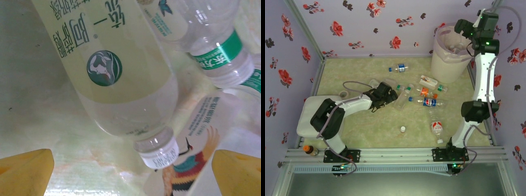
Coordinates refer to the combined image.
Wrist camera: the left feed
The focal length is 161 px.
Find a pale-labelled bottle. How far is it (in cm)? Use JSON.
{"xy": [122, 81], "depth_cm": 7.8}
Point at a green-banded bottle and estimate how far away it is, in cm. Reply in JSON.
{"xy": [218, 55], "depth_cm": 13.5}
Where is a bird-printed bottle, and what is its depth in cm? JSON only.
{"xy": [195, 164], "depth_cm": 11.8}
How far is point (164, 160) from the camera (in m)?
0.111
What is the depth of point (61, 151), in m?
0.124
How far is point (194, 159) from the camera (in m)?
0.123
